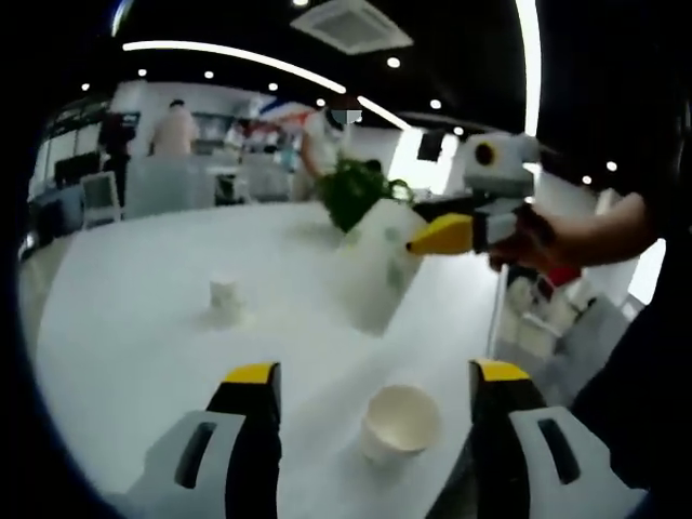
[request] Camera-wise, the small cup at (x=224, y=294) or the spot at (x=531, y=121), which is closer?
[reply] The small cup at (x=224, y=294) is closer.
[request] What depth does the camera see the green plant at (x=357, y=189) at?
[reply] Maybe 0.689 m.
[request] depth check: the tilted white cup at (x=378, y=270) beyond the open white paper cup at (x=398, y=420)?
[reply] No.
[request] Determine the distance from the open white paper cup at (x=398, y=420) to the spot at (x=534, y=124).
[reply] Close to 3.743 m.
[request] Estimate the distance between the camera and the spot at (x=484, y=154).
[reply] About 0.192 m.
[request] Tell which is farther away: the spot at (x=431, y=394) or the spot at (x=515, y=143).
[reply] It would be the spot at (x=431, y=394).
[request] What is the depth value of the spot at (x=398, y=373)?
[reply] That's 0.346 m.
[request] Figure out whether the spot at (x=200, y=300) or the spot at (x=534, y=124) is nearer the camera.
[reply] Pretty sure it's the spot at (x=200, y=300).
